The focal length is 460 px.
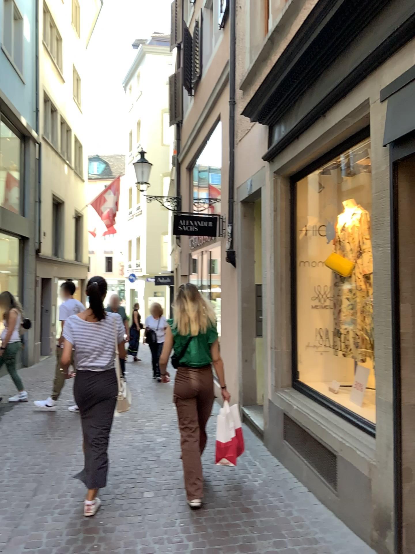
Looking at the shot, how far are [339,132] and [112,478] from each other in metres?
3.21

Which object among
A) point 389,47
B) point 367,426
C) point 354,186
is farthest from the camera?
point 354,186

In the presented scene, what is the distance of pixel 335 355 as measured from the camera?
4.15 metres

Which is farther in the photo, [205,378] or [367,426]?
[205,378]

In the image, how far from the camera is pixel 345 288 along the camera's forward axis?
389cm

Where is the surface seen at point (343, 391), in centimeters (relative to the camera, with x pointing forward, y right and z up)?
(404, 118, -102)

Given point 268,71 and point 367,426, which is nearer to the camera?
point 367,426

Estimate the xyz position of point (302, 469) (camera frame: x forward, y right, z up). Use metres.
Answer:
(3.61, 0.74, -1.52)

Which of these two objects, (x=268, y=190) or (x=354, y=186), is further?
(x=268, y=190)

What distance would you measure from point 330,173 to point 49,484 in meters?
3.63

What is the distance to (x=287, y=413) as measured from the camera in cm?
390

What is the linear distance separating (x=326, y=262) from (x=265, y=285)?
2.13ft

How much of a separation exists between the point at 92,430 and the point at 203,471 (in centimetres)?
118

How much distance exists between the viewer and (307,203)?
4.47 metres

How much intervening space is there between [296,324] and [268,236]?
0.92 metres

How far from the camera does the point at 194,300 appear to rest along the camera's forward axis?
11.7 ft

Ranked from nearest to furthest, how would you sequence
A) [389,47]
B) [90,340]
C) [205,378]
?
1. [389,47]
2. [90,340]
3. [205,378]

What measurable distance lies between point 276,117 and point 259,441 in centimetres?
318

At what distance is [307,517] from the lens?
3.07 meters

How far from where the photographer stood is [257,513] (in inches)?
124

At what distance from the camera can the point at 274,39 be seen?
360 centimetres

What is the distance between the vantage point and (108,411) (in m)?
3.35

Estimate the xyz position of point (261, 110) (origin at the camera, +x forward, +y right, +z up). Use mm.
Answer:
(4141, 477, 1480)
